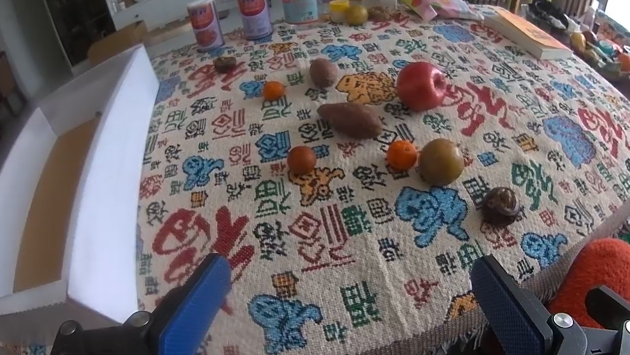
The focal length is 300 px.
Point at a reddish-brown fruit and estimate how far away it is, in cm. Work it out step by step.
Pixel: (300, 159)
Opposite edges: (295, 146), (307, 174)
Size in the image = sqrt((307 - 295)^2 + (174 - 146)^2) = 30 px
Real size: about 3.2 cm
Depth = focal length * real size / size in the image = 300 * 3.2 / 30 = 32.0 cm
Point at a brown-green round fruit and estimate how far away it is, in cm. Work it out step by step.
Pixel: (441, 161)
Opposite edges: (429, 141), (450, 183)
Size in the image = sqrt((450 - 429)^2 + (183 - 141)^2) = 47 px
Real size: about 5.0 cm
Depth = focal length * real size / size in the image = 300 * 5.0 / 47 = 31.9 cm
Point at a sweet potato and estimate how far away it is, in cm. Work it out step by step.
Pixel: (349, 119)
Opposite edges: (344, 134), (356, 102)
Size in the image = sqrt((356 - 344)^2 + (134 - 102)^2) = 34 px
Real size: about 4.1 cm
Depth = focal length * real size / size in the image = 300 * 4.1 / 34 = 36.2 cm
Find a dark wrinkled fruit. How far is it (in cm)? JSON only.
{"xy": [500, 205], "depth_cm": 26.4}
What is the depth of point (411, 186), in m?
0.310
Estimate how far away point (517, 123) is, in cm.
37.4
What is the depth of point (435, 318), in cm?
21.9
